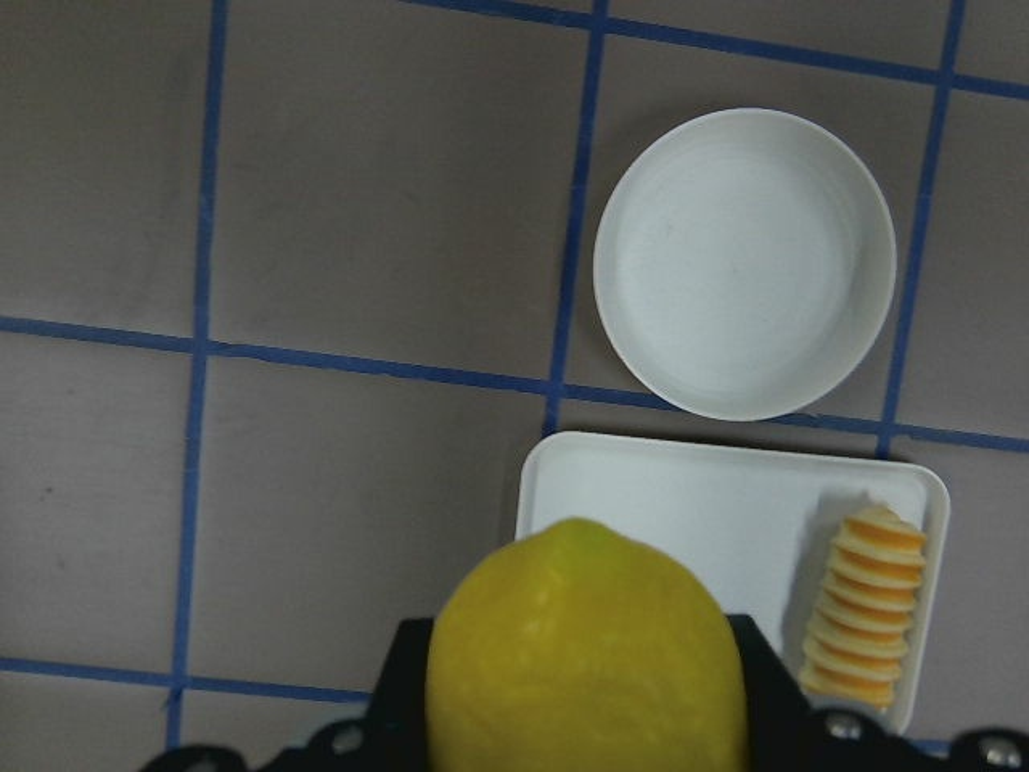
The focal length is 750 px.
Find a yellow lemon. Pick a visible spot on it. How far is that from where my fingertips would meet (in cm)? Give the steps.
Where the fingertips would meet: pixel (572, 655), depth ≈ 16.0 cm
Yellow lemon: pixel (584, 655), depth ≈ 12.8 cm
Forward = object depth - fingertip depth = 12.8 - 16.0 = -3.2 cm
Right of the fingertips ≈ 0.0 cm
Down from the fingertips ≈ -1.1 cm
Total distance = sqrt(forward^2 + right^2 + down^2) = sqrt((-3.2)^2 + 0.0^2 + (-1.1)^2) = 3.4 cm
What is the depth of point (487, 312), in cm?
49.9
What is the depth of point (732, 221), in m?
0.49
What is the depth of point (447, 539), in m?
0.52
